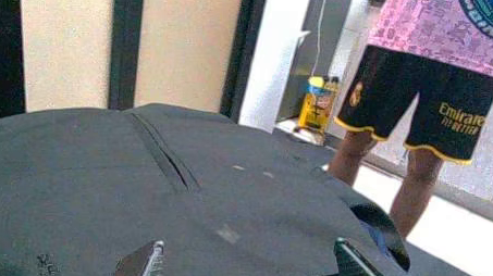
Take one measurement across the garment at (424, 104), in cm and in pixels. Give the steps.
True size ≈ 30.2 cm
Edges: (353, 84), (483, 122)
Size in pixels = sqrt((483 - 353)^2 + (122 - 84)^2) = 135 px
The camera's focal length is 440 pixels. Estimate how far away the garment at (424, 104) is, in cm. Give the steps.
Distance = focal length * true size / size in pixels = 440 * 30.2 / 135 = 98.4 cm
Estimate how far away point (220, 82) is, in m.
1.009
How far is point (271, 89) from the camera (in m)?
1.107
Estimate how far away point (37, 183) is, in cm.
21.3
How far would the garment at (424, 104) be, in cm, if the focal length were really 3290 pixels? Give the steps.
Distance = focal length * true size / size in pixels = 3290 * 30.2 / 135 = 736.0 cm
